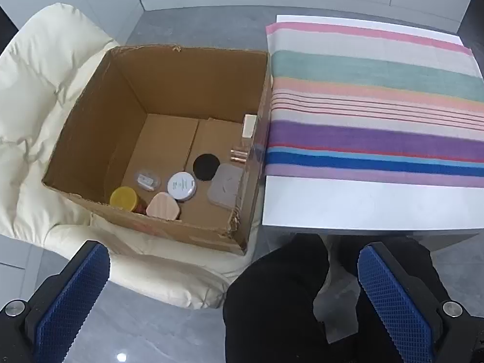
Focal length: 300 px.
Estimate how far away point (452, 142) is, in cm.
50.1
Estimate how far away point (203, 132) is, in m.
0.631
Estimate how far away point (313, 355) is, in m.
0.319
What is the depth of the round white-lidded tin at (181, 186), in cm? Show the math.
True size ~ 5.9 cm
Endpoints: (166, 186), (196, 186)
Size in pixels = 196 - 166 = 30 px
Depth = focal length * true size / size in pixels = 300 * 5.9 / 30 = 59.0 cm
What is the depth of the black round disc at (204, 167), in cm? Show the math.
True size ~ 5.8 cm
Endpoints: (198, 180), (211, 154)
Size in pixels = sqrt((211 - 198)**2 + (180 - 154)**2) = 29 px
Depth = focal length * true size / size in pixels = 300 * 5.8 / 29 = 60.0 cm
